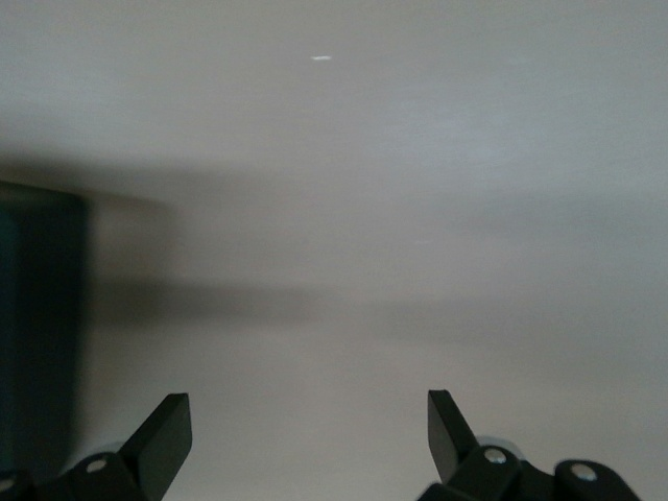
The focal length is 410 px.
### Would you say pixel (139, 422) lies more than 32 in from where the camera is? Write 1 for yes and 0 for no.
0

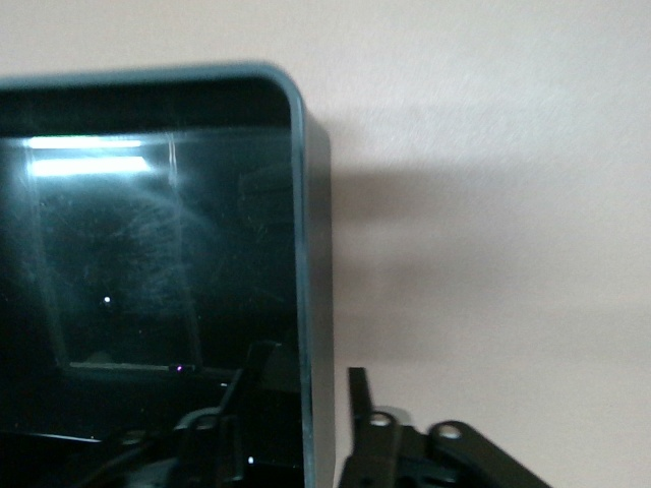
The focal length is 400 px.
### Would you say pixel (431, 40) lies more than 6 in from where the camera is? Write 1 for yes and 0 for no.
1

